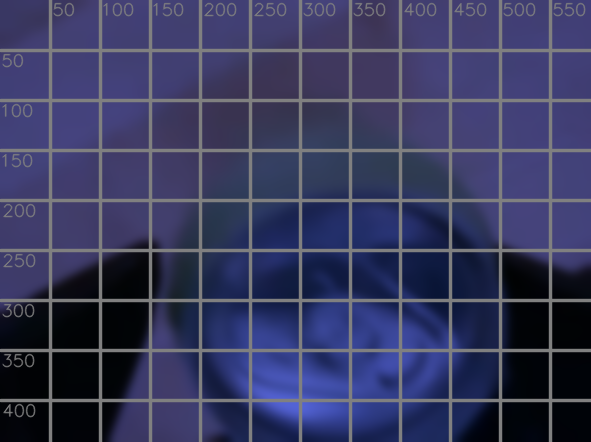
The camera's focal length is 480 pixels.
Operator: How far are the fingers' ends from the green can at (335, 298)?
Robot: 21 millimeters
